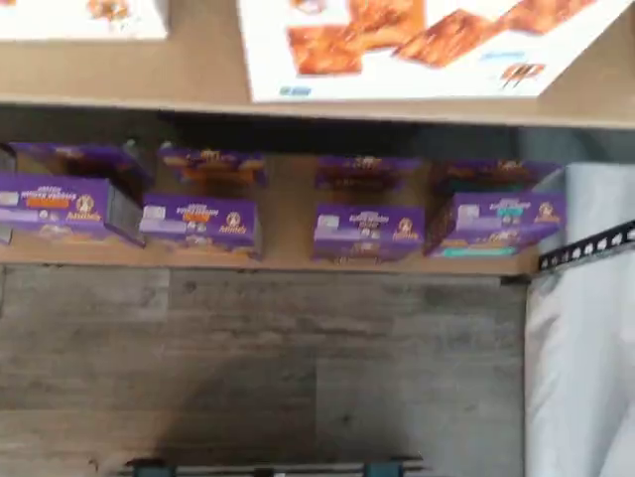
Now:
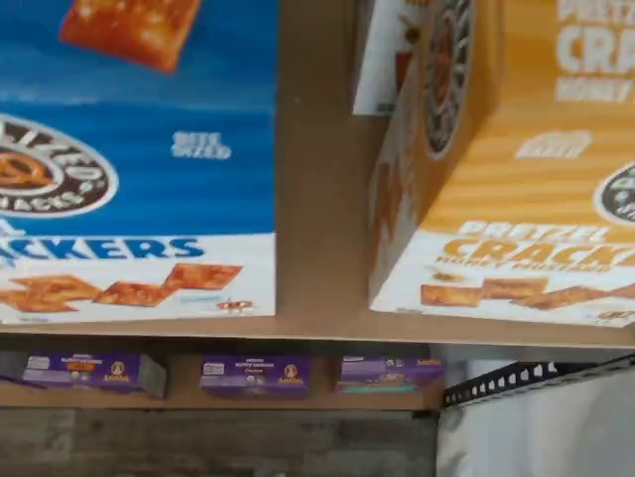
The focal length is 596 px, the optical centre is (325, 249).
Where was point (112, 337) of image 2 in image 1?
[354, 126]
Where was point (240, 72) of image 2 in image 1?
out of view
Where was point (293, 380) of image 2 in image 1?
[407, 234]
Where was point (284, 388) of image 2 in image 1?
[396, 243]
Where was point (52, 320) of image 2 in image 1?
[311, 96]
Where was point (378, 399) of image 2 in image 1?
[471, 264]
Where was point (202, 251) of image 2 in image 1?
out of view
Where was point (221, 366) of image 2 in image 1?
[336, 218]
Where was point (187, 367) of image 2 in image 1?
[280, 229]
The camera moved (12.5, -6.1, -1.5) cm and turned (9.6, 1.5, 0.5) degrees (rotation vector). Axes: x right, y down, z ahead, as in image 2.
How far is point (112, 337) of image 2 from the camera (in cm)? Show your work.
In image 1: (354, 126)
Lens distortion: small
Without the rotation = (354, 126) rotated by (-9.6, -1.5, -0.5) degrees = (337, 227)
Shift in x = 337 - 112 = 225 px
Pixels from centre = 337 - 325 = 12 px
Depth = (focal length * move right - pixels from centre * move ahead) / shift = (596 * 12.5 - 12 * (-1.5)) / 225 = (7450 - (-18)) / 225 = 7468 / 225 = 33.2 cm
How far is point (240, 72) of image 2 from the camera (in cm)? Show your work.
In image 1: out of view, so can't triangulate
Depth by eye: about 12.7 cm
